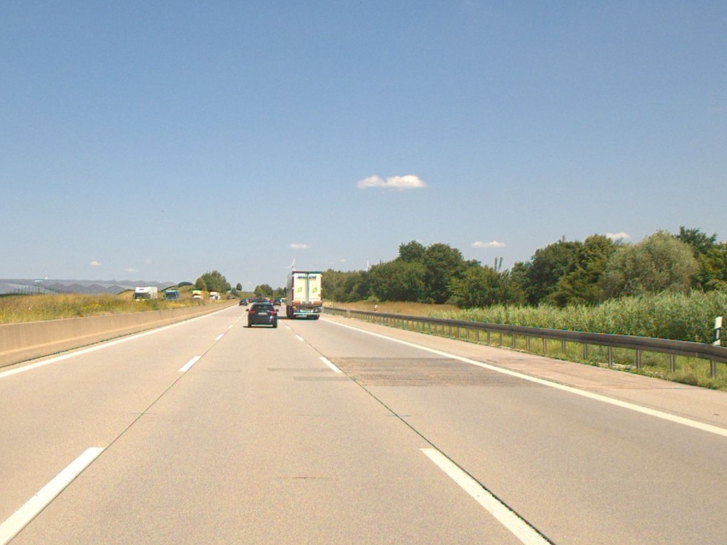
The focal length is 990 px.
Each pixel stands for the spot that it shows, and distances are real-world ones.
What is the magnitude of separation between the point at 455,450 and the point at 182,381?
9.30 m

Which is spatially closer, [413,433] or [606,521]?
[606,521]

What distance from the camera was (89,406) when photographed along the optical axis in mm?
14043

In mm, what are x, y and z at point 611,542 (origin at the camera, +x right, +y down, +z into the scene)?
(1606, 1672, 6579)

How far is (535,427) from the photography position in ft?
42.2

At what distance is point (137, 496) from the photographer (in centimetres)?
765

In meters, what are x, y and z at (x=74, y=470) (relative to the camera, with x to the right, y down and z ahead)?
(-2.61, 1.70, 8.78)

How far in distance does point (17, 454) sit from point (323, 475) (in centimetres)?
318

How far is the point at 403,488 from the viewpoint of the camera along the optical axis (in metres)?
8.22

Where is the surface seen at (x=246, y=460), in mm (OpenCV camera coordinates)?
(-1137, 1735, 9545)

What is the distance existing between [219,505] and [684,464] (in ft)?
16.0

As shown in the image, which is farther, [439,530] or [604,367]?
[604,367]

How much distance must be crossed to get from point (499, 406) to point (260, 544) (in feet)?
31.4

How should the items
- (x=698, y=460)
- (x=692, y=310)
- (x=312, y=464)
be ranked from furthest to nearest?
(x=692, y=310) > (x=698, y=460) > (x=312, y=464)

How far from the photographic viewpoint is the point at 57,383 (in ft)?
58.8

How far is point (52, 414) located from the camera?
13154 mm

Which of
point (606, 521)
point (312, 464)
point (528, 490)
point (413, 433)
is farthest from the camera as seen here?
point (413, 433)

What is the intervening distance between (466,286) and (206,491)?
239 ft

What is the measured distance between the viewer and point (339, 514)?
716cm

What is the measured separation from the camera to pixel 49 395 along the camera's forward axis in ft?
51.5

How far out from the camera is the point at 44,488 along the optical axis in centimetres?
789

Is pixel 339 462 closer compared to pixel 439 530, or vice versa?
pixel 439 530

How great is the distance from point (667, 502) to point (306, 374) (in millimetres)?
13605
